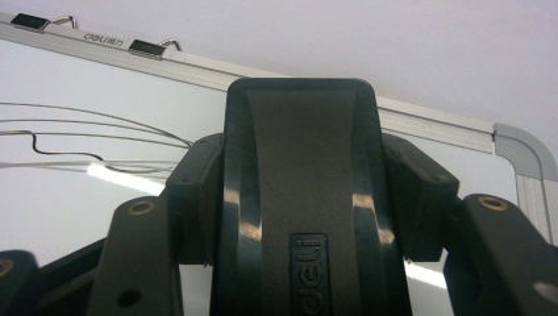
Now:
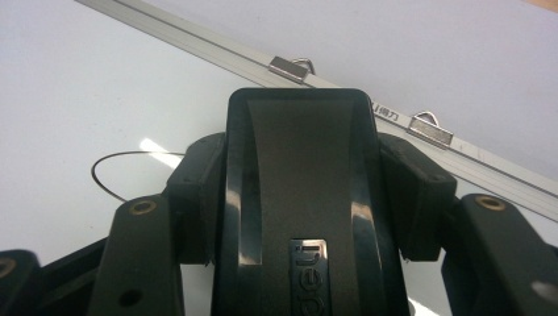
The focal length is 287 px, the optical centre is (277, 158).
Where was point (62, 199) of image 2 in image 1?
out of view
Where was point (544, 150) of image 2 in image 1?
[268, 51]
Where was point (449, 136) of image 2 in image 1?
[165, 49]
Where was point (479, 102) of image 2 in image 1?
[222, 24]
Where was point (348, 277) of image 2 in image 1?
on the gripper
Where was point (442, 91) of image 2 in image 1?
[191, 22]
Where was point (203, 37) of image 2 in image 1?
out of view
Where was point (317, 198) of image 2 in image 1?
moved
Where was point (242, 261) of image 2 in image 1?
moved
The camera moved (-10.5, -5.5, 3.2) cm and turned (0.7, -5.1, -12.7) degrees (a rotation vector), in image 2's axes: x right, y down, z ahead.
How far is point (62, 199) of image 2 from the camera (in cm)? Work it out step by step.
Same point in image 1: out of view, so can't triangulate
Depth ≈ 10.8 cm
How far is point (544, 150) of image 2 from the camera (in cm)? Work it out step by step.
Same point in image 1: (268, 51)
Lens distortion: small
With the camera's turn undone = (268, 51) rotated by (-0.7, 5.1, 12.7) degrees = (317, 58)
Shift in x = 317 − 544 = -227 px
Pixels from centre = 317 − 277 = 40 px
Depth = (focal length × move right − pixels from centre × move ahead) / shift = (287 × (-10.5) − 40 × 3.2) / (-227) = (-3013.5 − 128) / (-227) = -3141.5 / (-227) = 13.8 cm
